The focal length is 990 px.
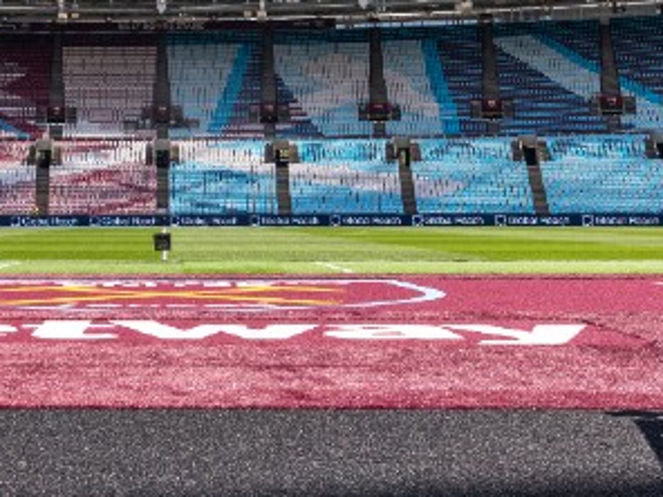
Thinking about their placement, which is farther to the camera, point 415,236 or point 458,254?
point 415,236

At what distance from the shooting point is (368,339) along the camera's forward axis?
8540mm

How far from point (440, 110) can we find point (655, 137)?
9.99m

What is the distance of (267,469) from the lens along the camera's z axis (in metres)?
4.21

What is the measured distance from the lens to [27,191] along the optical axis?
44338 millimetres

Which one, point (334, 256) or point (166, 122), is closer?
point (334, 256)

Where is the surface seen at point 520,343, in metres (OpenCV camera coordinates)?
(1.50, 0.75, 8.51)

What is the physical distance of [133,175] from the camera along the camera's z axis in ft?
152

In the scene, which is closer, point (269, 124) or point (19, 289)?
point (19, 289)

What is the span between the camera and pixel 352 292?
522 inches

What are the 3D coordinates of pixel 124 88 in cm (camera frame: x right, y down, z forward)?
(-1091, -843, 5090)

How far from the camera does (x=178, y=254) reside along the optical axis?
22.4 metres

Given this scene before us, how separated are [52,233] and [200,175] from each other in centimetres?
1425

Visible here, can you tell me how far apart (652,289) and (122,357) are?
356 inches

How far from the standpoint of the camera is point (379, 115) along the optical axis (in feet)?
169

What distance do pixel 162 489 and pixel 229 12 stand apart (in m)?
44.8

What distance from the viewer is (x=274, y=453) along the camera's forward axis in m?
4.48

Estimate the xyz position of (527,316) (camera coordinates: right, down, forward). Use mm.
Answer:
(1953, 664, 10693)

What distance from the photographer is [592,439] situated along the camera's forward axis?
4896 millimetres

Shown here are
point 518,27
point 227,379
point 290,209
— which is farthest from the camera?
point 518,27

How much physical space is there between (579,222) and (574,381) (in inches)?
1513

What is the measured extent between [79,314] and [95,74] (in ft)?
141

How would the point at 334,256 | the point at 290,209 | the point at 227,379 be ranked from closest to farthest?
the point at 227,379, the point at 334,256, the point at 290,209
